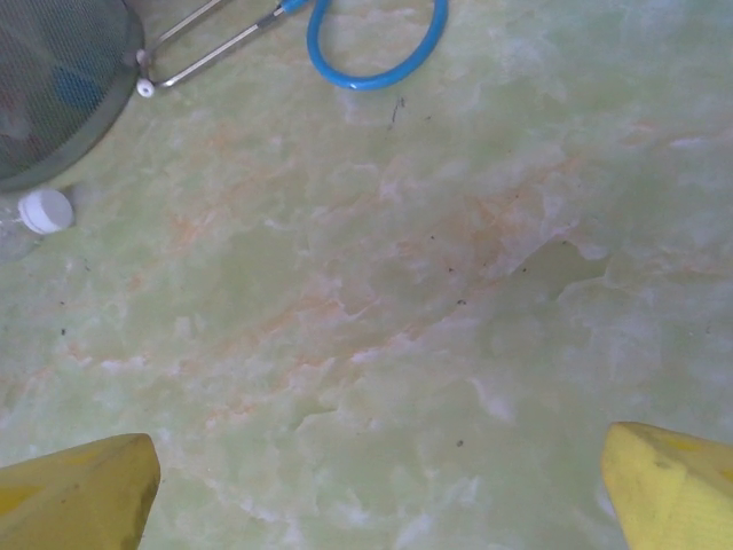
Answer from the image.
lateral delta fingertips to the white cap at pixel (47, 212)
Left 238 mm
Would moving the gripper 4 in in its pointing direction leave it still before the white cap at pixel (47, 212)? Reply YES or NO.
YES
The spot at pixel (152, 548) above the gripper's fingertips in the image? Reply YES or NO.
NO
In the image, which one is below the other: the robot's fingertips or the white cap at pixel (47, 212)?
The robot's fingertips
